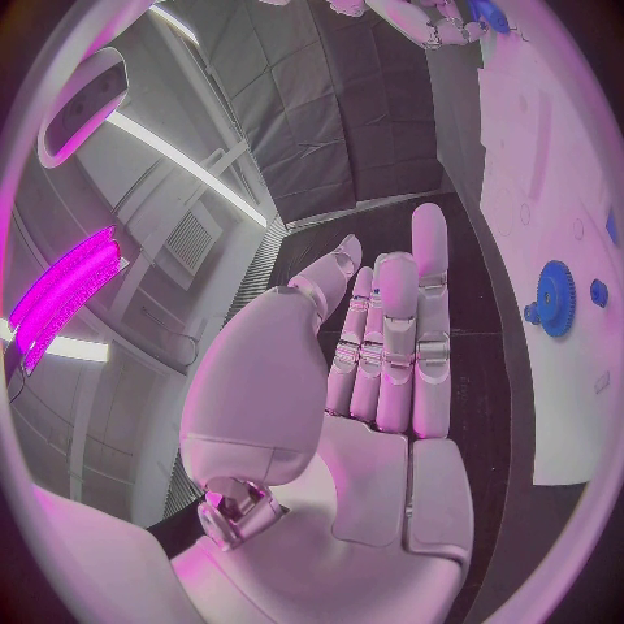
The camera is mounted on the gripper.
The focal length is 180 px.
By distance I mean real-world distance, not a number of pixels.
Q1. Based on this photo, what's the distance between the spot at pixel (x=337, y=238) and the spot at pixel (x=176, y=390)?
A1. 1.79 m.

Q2. How far apart are the spot at pixel (x=202, y=213) and the spot at pixel (x=206, y=321) in real space, point to point?
A2. 0.93 m.

Q3. Is the spot at pixel (x=337, y=238) out past 3 m from the camera? (Y/N)
A3. N.

Q4. How far is the spot at pixel (x=185, y=242) located from the spot at pixel (x=181, y=280)?
A4. 0.31 m.

Q5. How far from the camera would you say the spot at pixel (x=202, y=213) is?
A5. 1.55 m.

Q6. What's the distance from my viewpoint to the spot at pixel (x=185, y=242)?
A6. 1.44 m.

